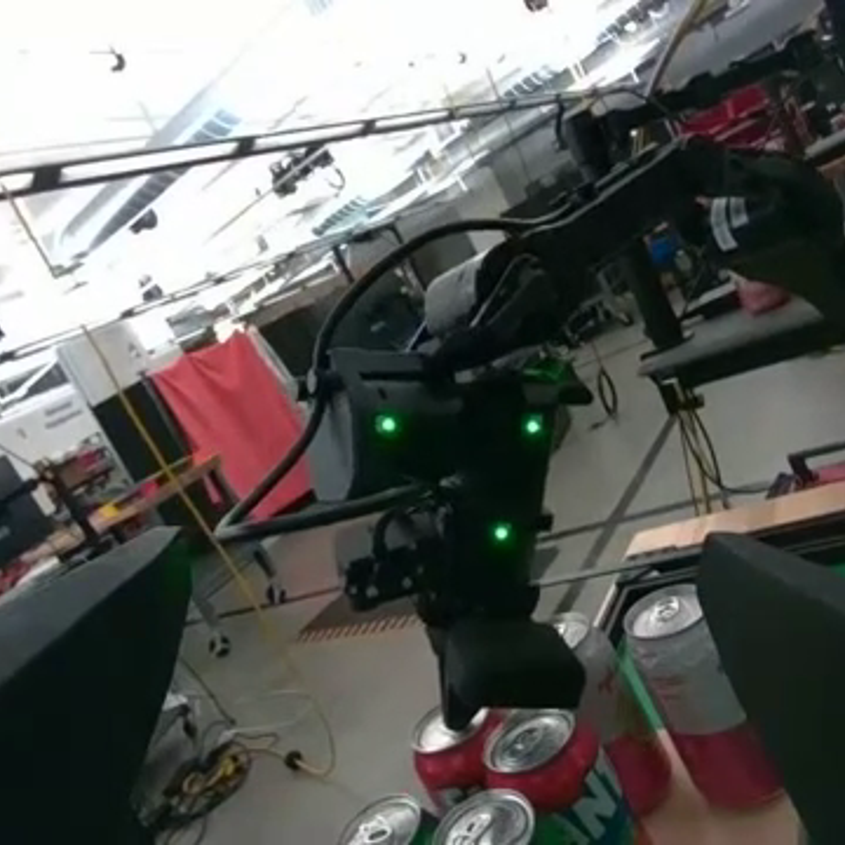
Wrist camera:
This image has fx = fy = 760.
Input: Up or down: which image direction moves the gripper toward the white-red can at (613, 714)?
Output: down
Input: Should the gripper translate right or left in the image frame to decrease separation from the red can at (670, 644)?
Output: right
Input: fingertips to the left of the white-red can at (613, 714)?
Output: yes
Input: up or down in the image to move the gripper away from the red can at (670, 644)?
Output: up
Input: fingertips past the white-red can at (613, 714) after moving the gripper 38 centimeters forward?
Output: yes
